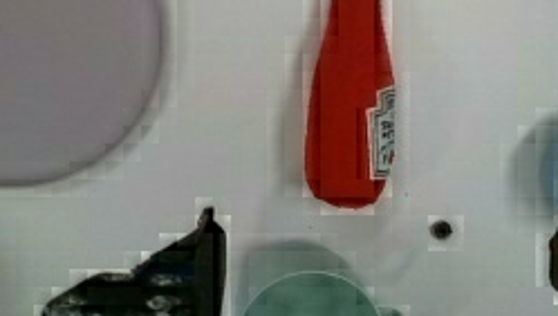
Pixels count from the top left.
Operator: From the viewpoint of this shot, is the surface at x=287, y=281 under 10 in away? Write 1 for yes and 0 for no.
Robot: 0
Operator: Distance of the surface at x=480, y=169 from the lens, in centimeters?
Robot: 53.9 cm from the camera.
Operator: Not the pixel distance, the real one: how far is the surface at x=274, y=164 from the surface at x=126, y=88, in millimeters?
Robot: About 125 mm, straight-line.
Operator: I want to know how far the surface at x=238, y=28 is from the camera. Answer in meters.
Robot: It's roughly 0.514 m from the lens.
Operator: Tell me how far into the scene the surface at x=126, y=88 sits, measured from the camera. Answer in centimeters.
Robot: The camera is 50.5 cm from the surface at x=126, y=88.
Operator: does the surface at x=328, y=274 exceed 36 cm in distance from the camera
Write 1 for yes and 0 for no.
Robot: 1
